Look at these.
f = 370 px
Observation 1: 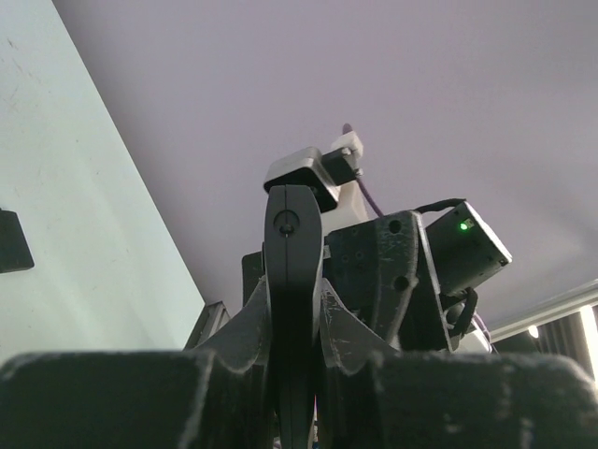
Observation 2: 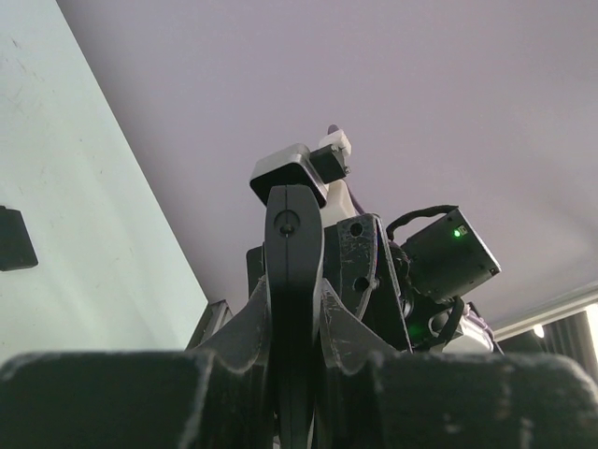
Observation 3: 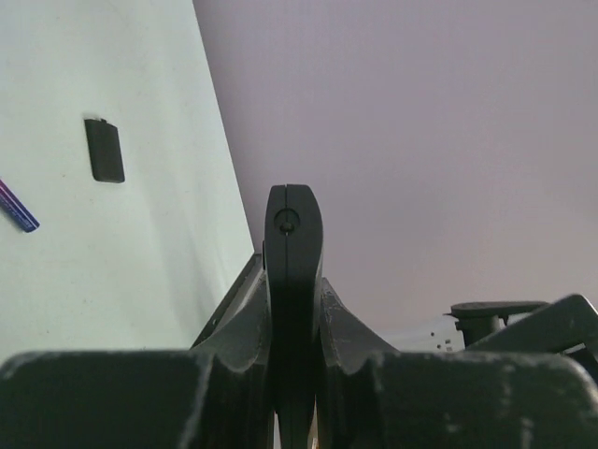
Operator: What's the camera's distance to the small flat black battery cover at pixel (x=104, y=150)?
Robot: The camera is 34.1 cm from the small flat black battery cover at pixel (x=104, y=150).
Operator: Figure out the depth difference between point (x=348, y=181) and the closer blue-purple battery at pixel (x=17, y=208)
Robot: It's 49.1 cm farther away.
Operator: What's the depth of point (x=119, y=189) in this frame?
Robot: It's 36.1 cm away.
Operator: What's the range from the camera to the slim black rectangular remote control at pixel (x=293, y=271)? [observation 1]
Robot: I'd say 8.3 cm.
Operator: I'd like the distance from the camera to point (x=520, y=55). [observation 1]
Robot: Looks like 68.0 cm.
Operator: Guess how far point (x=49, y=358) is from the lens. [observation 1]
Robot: 3.3 cm, roughly.
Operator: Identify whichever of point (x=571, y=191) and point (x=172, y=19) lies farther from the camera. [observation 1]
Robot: point (x=571, y=191)
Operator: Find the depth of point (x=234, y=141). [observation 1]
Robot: I'd estimate 70.6 cm.
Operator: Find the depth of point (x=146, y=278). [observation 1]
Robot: Looks like 54.5 cm.
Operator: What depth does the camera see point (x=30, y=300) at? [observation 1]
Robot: 32.8 cm.
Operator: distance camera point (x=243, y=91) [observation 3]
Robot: Approximately 70.4 cm.
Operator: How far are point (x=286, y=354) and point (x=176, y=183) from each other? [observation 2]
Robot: Just about 69.2 cm.
